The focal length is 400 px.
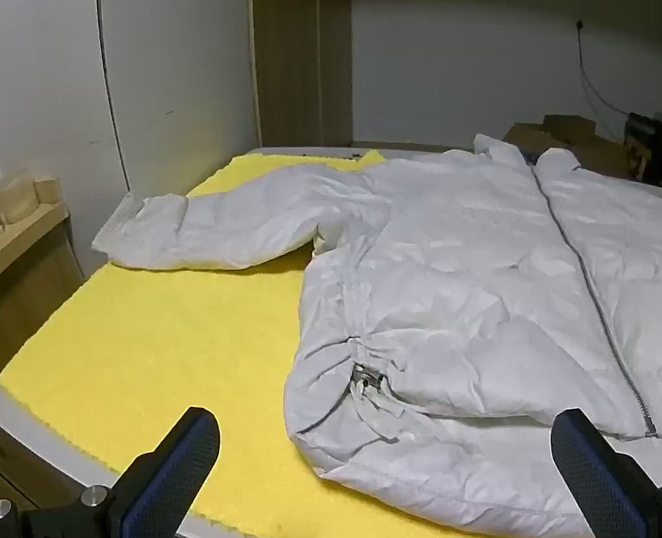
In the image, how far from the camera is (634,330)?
279 mm

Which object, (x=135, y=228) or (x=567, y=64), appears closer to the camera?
(x=135, y=228)

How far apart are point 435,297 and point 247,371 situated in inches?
6.81

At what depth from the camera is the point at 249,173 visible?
2.512ft

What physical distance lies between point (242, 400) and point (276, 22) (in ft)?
3.510

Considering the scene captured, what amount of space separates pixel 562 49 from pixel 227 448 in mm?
2067

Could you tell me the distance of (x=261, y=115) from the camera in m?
1.012

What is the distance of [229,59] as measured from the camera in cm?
80.9

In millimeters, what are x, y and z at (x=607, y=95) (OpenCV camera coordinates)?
(1333, -907, 1496)

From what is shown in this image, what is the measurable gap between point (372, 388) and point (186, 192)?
615mm

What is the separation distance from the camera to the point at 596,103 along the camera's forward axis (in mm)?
1541

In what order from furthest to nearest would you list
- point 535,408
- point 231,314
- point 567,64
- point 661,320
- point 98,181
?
1. point 567,64
2. point 98,181
3. point 231,314
4. point 661,320
5. point 535,408

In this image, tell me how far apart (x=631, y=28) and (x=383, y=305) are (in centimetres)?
206.7

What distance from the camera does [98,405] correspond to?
11.74 inches

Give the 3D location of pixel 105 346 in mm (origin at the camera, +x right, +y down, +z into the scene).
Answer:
(-239, 75, 363)

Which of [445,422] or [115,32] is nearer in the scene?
[445,422]

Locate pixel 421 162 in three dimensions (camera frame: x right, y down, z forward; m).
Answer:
(0.149, -0.182, 0.648)

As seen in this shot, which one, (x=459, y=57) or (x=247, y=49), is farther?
(x=459, y=57)

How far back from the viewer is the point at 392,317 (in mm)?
322

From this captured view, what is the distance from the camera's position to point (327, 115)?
1.585 metres

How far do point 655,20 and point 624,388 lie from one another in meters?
2.111

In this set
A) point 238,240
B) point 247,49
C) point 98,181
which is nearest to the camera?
point 238,240

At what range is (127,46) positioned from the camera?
50.2 centimetres
